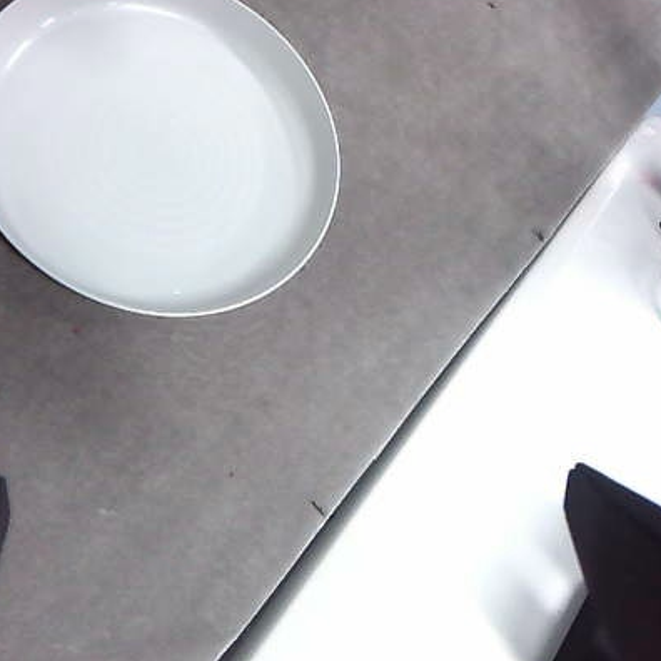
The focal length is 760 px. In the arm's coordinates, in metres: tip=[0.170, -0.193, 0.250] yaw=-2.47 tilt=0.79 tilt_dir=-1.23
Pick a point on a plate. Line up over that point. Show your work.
Plate: at (149, 134)
Going straight down, the gripper lands at: (129, 567)
Error right in the image ≈ -0.007 m, ignoring height (the point only appears right of the landing spot because of the viewpoint)
Error up in the image ≈ 0.206 m
Image right, in the arm's axes = (cos(yaw), sin(yaw)) = (cos(-2.47), sin(-2.47)) = (-0.783, -0.622)
Image up, in the arm's axes = (-sin(yaw), cos(yaw)) = (0.622, -0.783)
Move = error right × image right + error up × image up = -0.007 × (-0.783, -0.622) + 0.206 × (0.622, -0.783) = (0.134, -0.157) m
New position = tip + move = (0.170, -0.193) + (0.134, -0.157) = (0.304, -0.350) m
Length of the move = √(0.134² + (-0.157)²) = 0.206 m
Lined up to begin with (within 0.02 m)? 0.206 ≥ 0.02, so no
